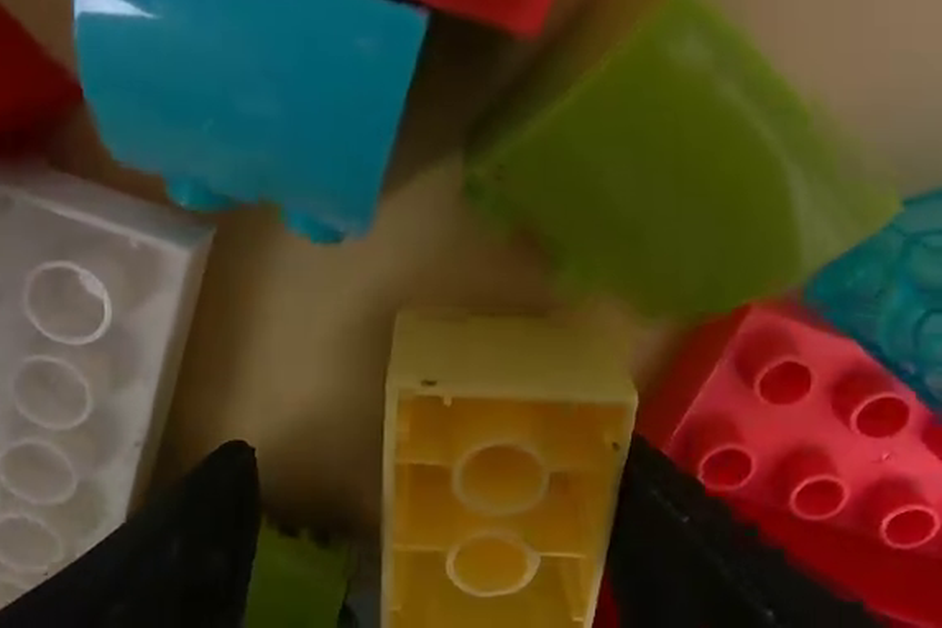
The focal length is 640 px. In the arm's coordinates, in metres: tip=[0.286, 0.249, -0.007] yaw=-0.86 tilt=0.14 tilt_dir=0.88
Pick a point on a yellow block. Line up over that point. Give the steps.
Yellow block: pixel (500, 383)
Where the gripper would land: (433, 472)
Error right in the image ≈ 0.009 m
Error up in the image ≈ 0.018 m
Image right, in the arm's axes = (cos(yaw), sin(yaw)) = (cos(-0.86), sin(-0.86)) = (0.652, -0.758)
Image up, in the arm's axes = (-sin(yaw), cos(yaw)) = (0.758, 0.652)
Move = error right * image right + error up * image up = 0.009 * (0.652, -0.758) + 0.018 * (0.758, 0.652) = (0.020, 0.005) m
Target = tip + move = (0.286, 0.249) + (0.020, 0.005) = (0.306, 0.254) m
Distance to move = sqrt(0.020^2 + 0.005^2) = 0.021 m
Lined up before moving (within 0.02 m)? 0.021 >= 0.02, so no
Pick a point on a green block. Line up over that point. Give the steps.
Green block: pixel (679, 168)
Where the gripper would land: (433, 472)
Error right in the image ≈ 0.026 m
Error up in the image ≈ 0.049 m
Image right, in the arm's axes = (cos(yaw), sin(yaw)) = (cos(-0.86), sin(-0.86)) = (0.652, -0.758)
Image up, in the arm's axes = (-sin(yaw), cos(yaw)) = (0.758, 0.652)
Move = error right * image right + error up * image up = 0.026 * (0.652, -0.758) + 0.049 * (0.758, 0.652) = (0.054, 0.012) m
Target = tip + move = (0.286, 0.249) + (0.054, 0.012) = (0.340, 0.261) m
Distance to move = sqrt(0.054^2 + 0.012^2) = 0.055 m
Lined up before moving (within 0.02 m)? 0.055 >= 0.02, so no
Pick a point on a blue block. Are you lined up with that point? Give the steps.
Blue block: pixel (244, 69)
Where the gripper would land: (433, 472)
Error right in the image ≈ -0.016 m
Error up in the image ≈ 0.059 m
Image right, in the arm's axes = (cos(yaw), sin(yaw)) = (cos(-0.86), sin(-0.86)) = (0.652, -0.758)
Image up, in the arm's axes = (-sin(yaw), cos(yaw)) = (0.758, 0.652)
Move = error right * image right + error up * image up = -0.016 * (0.652, -0.758) + 0.059 * (0.758, 0.652) = (0.034, 0.051) m
Target = tip + move = (0.286, 0.249) + (0.034, 0.051) = (0.320, 0.300) m
Distance to move = sqrt(0.034^2 + 0.051^2) = 0.061 m
Lined up (within 0.02 m)? 0.061 >= 0.02, so no
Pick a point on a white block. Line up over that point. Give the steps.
White block: pixel (63, 347)
Where the gripper would land: (433, 472)
Error right in the image ≈ -0.055 m
Error up in the image ≈ 0.018 m
Image right, in the arm's axes = (cos(yaw), sin(yaw)) = (cos(-0.86), sin(-0.86)) = (0.652, -0.758)
Image up, in the arm's axes = (-sin(yaw), cos(yaw)) = (0.758, 0.652)
Move = error right * image right + error up * image up = -0.055 * (0.652, -0.758) + 0.018 * (0.758, 0.652) = (-0.022, 0.053) m
Target = tip + move = (0.286, 0.249) + (-0.022, 0.053) = (0.264, 0.302) m
Distance to move = sqrt((-0.022)^2 + 0.053^2) = 0.057 m
Lined up before moving (within 0.02 m)? 0.057 >= 0.02, so no
